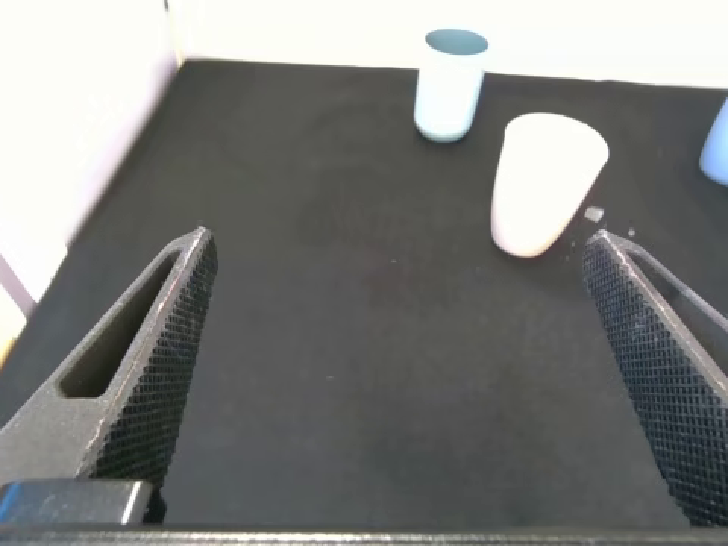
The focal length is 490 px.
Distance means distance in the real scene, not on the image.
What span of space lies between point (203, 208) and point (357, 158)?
0.561 ft

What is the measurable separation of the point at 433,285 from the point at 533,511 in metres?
0.18

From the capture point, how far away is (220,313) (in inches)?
14.84

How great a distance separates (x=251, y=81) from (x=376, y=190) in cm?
28.6

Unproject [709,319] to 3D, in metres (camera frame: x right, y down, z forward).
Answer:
(0.064, 0.009, 0.091)

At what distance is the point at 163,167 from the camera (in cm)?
50.6

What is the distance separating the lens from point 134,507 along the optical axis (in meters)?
0.06

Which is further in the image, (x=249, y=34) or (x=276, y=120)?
(x=249, y=34)

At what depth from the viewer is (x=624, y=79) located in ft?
2.28

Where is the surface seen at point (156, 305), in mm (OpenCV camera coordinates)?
(-40, 6, 95)

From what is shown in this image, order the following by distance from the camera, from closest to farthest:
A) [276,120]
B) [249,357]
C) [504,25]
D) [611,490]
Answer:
1. [611,490]
2. [249,357]
3. [276,120]
4. [504,25]

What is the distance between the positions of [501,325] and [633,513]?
146 mm

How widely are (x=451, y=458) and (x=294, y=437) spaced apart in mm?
100

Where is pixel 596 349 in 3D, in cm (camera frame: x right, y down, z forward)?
(17.4, 5.7, 36.9)

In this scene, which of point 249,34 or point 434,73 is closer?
point 434,73

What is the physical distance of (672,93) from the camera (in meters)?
0.67

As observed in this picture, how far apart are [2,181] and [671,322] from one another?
0.44 meters

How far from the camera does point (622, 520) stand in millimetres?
288

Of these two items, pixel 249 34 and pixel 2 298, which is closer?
pixel 2 298

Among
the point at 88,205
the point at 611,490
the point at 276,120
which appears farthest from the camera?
the point at 276,120

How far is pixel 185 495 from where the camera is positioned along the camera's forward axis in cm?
28.7

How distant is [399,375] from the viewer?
0.35 meters

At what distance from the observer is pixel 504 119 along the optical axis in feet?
1.96
